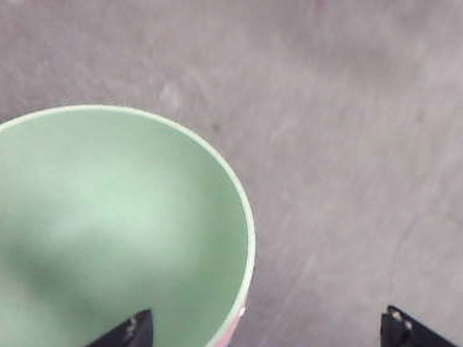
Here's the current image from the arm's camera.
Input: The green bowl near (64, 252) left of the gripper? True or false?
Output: true
